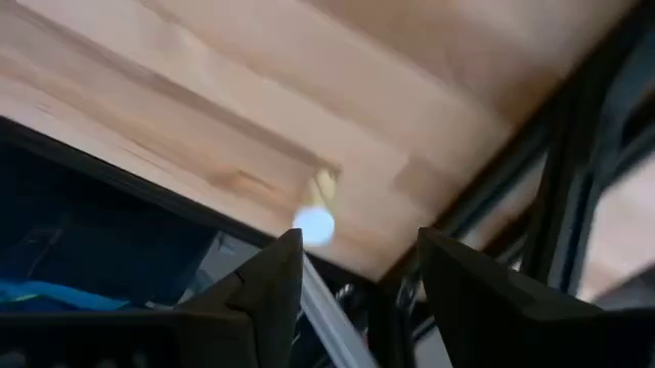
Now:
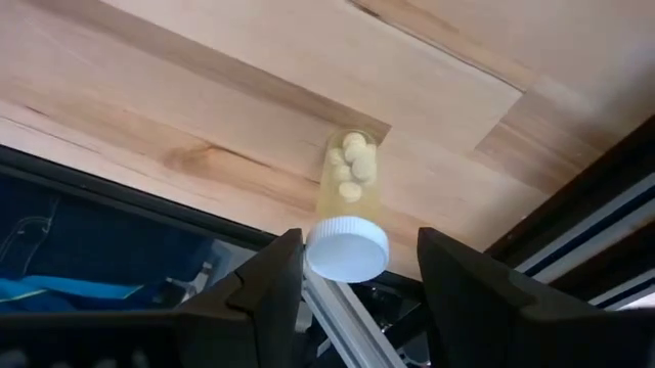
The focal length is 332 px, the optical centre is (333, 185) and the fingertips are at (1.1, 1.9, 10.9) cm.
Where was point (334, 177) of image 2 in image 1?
[311, 197]
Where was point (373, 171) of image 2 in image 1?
[333, 194]
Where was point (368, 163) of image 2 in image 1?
[331, 189]
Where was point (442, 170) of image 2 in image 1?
[373, 196]
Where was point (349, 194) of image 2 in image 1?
[319, 210]
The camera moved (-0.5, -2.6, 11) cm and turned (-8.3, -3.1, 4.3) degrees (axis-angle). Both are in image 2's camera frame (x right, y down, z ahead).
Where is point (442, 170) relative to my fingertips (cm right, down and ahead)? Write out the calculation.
Same point in image 1: (373, 196)
Lens distortion: small
Without the rotation = (373, 196) rotated by (8.3, 3.1, -4.3) degrees = (391, 144)
Shift in x = 391 - 442 = -51 px
Pixels from centre = 391 - 333 = 58 px
Depth = (focal length * move right - pixels from centre * move ahead) / shift = (332 * (-0.5) - 58 * 11) / (-51) = (-166 - 638) / (-51) = -804 / (-51) = 15.8 cm
Right of the camera = (x - centre x) * depth / focal length = (442 - 333) * 15.8 / 332 = 5.2 cm
Down from the camera = (y - centre y) * depth / focal length = (170 - 185) * 15.8 / 332 = -0.7 cm
From the fingertips = (right, down, depth) - fingertips = (5.2, -0.7, 15.8) - (1.1, 1.9, 10.9) = (4.1, -2.6, 4.9) cm
Would closing now pinch that exact spot? no
